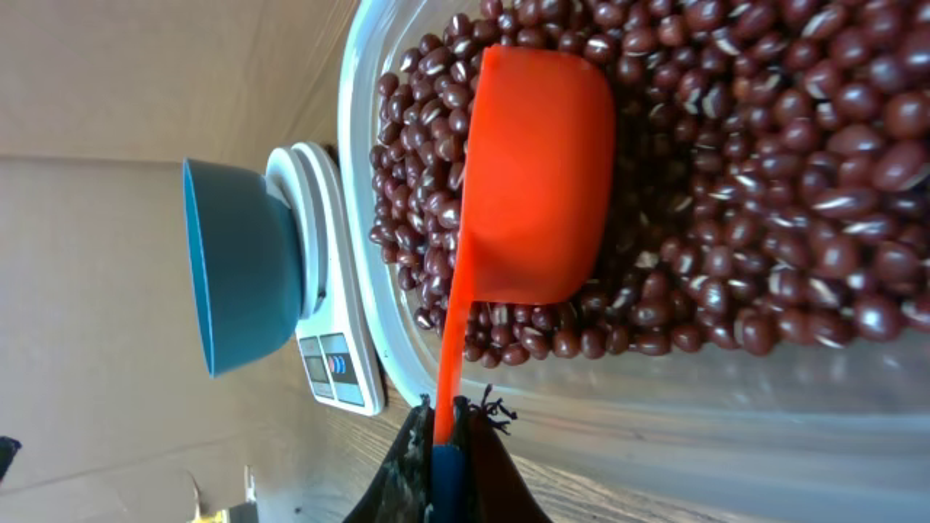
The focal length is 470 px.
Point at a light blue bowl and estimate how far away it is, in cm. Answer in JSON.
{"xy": [243, 244], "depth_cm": 30.7}
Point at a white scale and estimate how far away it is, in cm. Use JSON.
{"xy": [334, 339], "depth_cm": 35.5}
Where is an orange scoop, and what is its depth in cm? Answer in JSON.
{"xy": [541, 135], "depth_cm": 9.3}
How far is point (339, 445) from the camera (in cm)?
44.9
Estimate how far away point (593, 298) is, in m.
0.109
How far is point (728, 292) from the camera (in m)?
0.093
